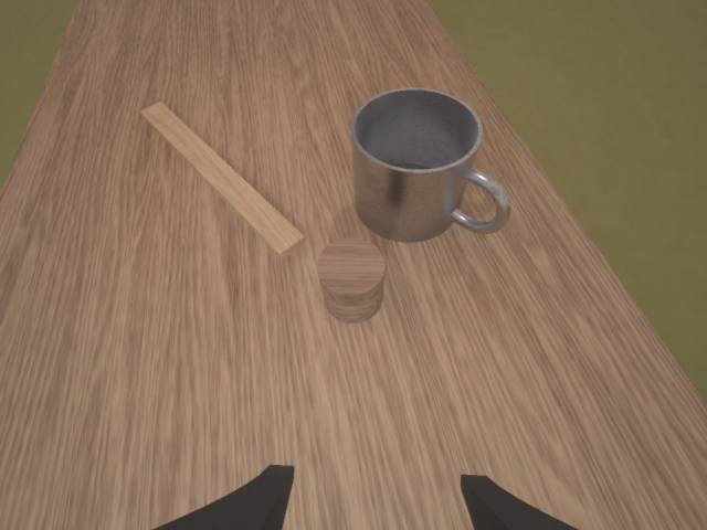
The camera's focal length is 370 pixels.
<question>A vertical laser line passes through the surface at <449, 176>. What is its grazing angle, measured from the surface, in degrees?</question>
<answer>0 deg.</answer>
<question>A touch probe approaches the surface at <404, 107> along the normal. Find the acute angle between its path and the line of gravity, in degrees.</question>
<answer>90 deg.</answer>
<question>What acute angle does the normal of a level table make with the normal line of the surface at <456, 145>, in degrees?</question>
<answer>90 deg.</answer>
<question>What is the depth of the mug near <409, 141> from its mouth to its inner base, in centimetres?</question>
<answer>7.8 centimeters.</answer>
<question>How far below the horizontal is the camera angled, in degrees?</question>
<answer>58 deg.</answer>
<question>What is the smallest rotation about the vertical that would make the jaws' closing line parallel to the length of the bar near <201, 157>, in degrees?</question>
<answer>45 deg.</answer>
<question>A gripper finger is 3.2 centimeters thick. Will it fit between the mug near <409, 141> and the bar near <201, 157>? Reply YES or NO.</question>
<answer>YES.</answer>
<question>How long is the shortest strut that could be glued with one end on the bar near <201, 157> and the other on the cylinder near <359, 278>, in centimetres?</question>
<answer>4.4 centimeters.</answer>
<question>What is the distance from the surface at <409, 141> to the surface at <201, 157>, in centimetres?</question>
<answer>20.7 centimeters.</answer>
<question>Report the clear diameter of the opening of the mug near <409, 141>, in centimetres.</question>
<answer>9.1 centimeters.</answer>
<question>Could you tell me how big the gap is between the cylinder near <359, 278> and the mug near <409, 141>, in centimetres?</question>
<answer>3.9 centimeters.</answer>
